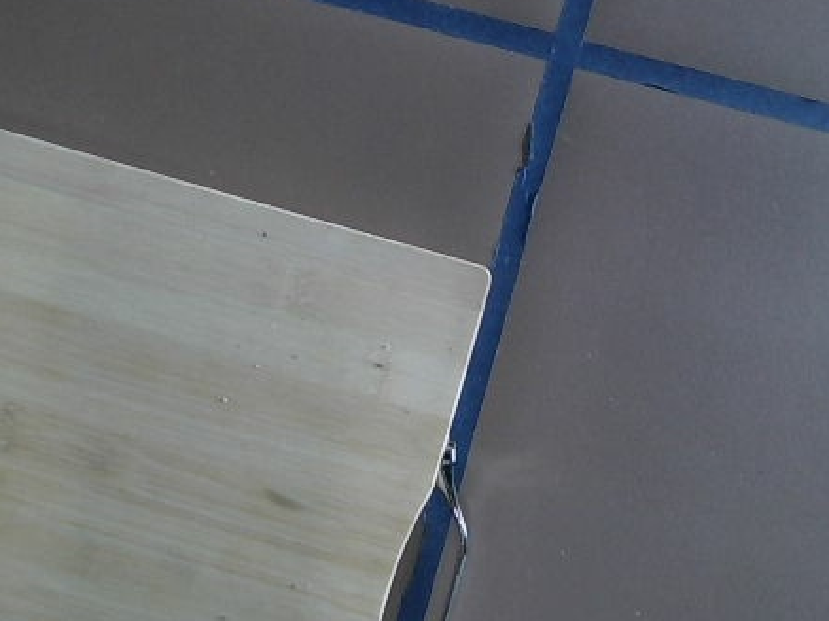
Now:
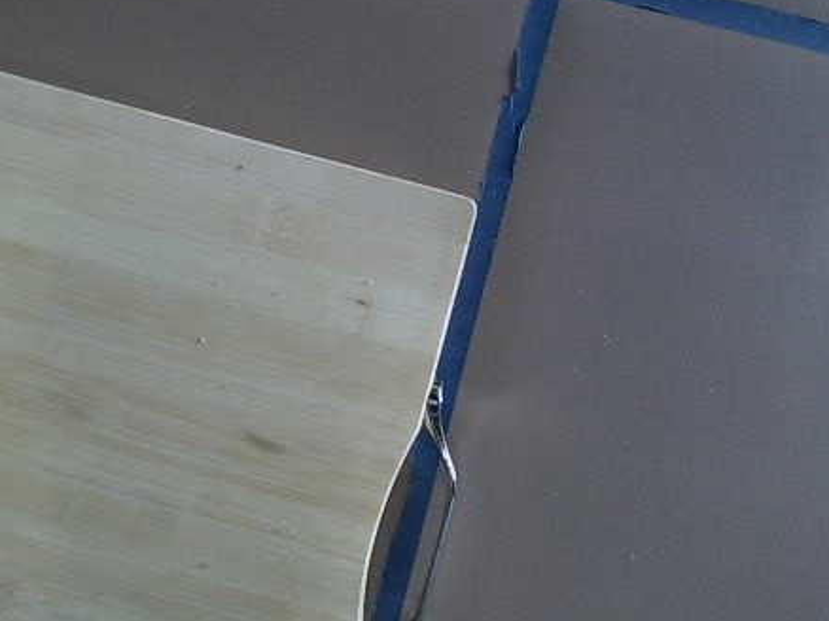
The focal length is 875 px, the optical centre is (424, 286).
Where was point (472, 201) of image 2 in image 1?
[487, 269]
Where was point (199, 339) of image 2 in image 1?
[221, 399]
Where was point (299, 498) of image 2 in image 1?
[316, 554]
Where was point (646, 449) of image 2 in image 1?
[651, 509]
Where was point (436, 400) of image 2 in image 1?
[449, 460]
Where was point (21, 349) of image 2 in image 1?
[49, 406]
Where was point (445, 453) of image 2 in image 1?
[457, 511]
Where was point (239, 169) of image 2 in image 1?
[263, 235]
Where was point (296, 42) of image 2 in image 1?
[319, 113]
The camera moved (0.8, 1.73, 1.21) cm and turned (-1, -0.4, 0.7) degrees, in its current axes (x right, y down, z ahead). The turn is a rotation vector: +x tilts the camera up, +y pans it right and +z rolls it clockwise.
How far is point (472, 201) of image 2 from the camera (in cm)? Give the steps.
In image 1: (487, 269)
Lens distortion: small
With the camera's turn undone = (487, 269) rotated by (1, 0.4, -0.7) degrees = (493, 253)
Parallax in y = 253 − 201 = 52 px
Pixels from centre = 253 − 286 = -33 px
Depth = (focal length × move down − pixels from centre × move ahead) ÷ parallax = (875 × 1.73 − (-33) × 1.21) ÷ 52 = (1513.75 − (-39.93)) ÷ 52 = 1553.68 ÷ 52 = 29.9 cm
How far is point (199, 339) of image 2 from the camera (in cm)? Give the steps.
In image 1: (221, 399)
Lens distortion: small
With the camera's turn undone = (221, 399) rotated by (1, 0.4, -0.7) degrees = (229, 386)
Parallax in y = 386 − 339 = 47 px
Pixels from centre = 386 − 286 = 100 px
Depth = (focal length × move down − pixels from centre × move ahead) ÷ parallax = (875 × 1.73 − 100 × 1.21) ÷ 47 = (1513.75 − 121) ÷ 47 = 1392.75 ÷ 47 = 29.6 cm
